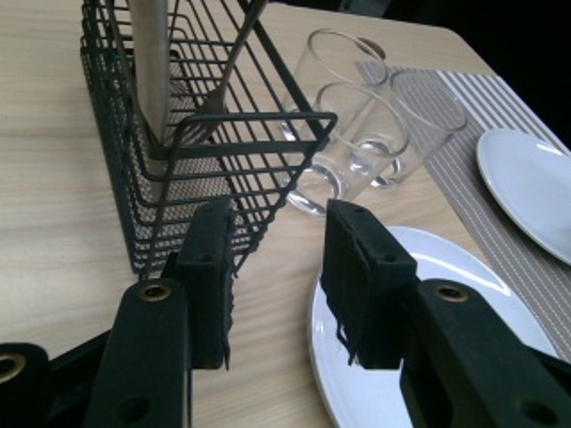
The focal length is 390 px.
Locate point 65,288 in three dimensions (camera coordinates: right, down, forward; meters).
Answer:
(-0.131, 0.044, 0.218)

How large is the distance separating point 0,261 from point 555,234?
50.8cm

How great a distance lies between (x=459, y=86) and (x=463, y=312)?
0.591 m

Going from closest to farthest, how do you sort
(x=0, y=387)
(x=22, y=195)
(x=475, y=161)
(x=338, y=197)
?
(x=0, y=387) → (x=22, y=195) → (x=338, y=197) → (x=475, y=161)

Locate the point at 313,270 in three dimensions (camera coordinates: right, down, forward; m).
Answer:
(0.020, 0.042, 0.296)

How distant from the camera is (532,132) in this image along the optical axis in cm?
57.9

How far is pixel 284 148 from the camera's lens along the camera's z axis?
16.4 cm

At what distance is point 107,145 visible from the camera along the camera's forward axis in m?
0.258

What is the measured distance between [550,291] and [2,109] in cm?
49.9

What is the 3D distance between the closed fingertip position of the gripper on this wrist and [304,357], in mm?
165

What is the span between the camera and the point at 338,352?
25.0cm

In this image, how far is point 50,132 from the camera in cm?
27.3

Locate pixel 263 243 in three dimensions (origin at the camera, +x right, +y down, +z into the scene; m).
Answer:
(-0.017, 0.022, 0.292)

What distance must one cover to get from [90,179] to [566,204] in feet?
1.696

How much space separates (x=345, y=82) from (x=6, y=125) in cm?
25.3

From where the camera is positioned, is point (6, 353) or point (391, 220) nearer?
point (6, 353)

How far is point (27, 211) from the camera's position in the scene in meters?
0.234

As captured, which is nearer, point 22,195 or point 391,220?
point 22,195

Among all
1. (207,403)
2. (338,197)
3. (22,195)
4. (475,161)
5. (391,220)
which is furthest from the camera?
(475,161)

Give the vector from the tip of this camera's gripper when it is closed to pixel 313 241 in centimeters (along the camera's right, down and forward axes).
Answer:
(2.3, 1.5, 19.8)

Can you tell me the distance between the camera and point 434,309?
0.068m

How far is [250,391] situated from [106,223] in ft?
0.467

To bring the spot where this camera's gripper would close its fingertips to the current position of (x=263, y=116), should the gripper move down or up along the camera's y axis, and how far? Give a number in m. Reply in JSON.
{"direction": "up", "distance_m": 0.043}

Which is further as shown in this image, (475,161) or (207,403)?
(475,161)

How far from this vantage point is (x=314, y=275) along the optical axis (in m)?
0.294

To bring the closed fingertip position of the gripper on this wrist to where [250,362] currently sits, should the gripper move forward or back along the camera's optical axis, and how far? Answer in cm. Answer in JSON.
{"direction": "forward", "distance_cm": 12.5}

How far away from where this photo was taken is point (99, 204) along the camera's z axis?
10.10 inches
